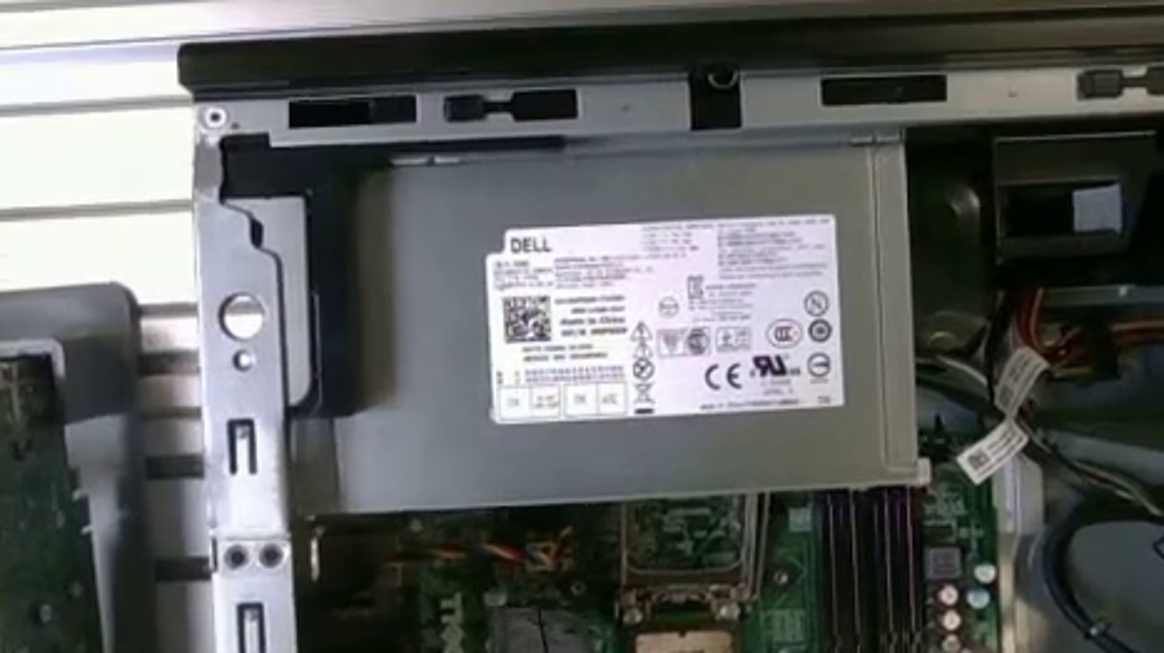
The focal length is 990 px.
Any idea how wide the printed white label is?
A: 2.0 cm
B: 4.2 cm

B

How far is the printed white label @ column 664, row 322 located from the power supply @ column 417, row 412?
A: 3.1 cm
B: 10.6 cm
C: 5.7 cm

C

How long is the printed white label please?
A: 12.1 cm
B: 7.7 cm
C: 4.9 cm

B

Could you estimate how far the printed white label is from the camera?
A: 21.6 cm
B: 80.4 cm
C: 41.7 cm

A

